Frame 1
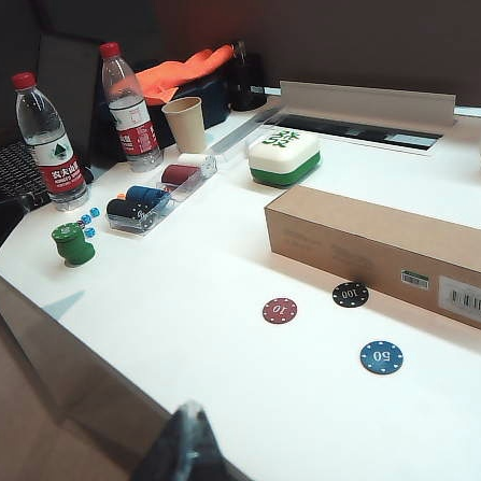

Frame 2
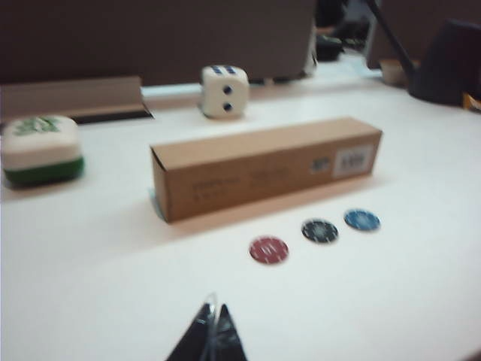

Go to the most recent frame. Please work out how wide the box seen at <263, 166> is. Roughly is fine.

around 8 cm

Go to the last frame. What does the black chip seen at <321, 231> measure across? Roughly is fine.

around 4 cm

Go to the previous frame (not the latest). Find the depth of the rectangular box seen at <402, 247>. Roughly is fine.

around 49 cm

